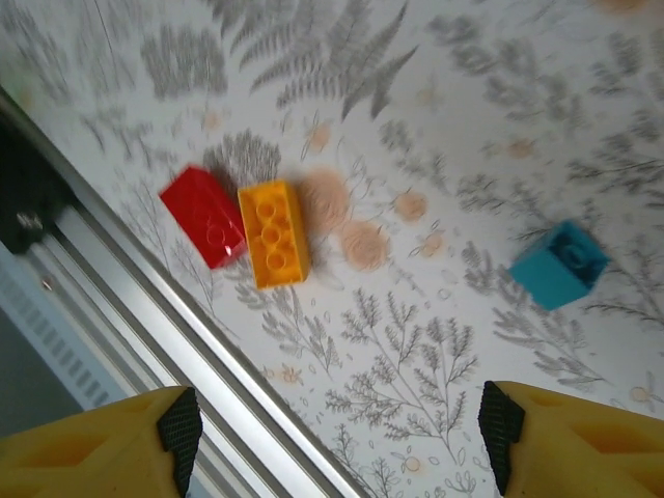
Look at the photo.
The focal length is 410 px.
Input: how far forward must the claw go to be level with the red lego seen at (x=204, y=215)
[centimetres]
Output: 17.4 centimetres
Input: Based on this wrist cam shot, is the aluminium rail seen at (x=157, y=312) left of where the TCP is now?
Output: yes
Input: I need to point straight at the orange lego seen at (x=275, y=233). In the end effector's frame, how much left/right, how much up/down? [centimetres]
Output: 3.6 centimetres to the left; 2.5 centimetres down
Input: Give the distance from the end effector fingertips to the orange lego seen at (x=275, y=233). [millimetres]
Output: 166 millimetres
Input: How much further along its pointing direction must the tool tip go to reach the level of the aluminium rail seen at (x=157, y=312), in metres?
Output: 0.180 metres
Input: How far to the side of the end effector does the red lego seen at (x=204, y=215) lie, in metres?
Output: 0.083 metres to the left
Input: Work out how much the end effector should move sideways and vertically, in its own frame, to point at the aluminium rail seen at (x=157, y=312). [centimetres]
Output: 13.1 centimetres to the left; 9.6 centimetres down
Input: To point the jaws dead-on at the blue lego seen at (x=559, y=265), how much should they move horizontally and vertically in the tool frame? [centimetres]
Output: 11.2 centimetres to the right; 2.1 centimetres down
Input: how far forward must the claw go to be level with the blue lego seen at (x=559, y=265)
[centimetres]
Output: 10.8 centimetres
